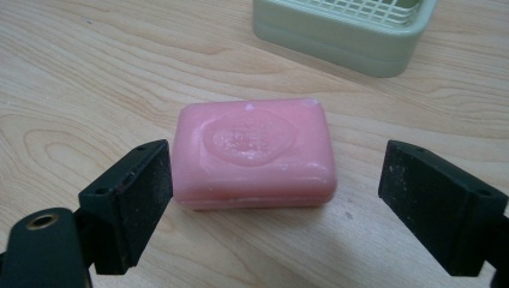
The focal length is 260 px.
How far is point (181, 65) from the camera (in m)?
0.197
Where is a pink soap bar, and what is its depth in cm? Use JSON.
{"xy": [253, 155], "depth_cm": 11.9}
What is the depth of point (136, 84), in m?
0.188
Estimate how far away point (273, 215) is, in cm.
13.1
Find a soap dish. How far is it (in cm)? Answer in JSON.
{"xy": [359, 33], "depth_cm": 16.5}
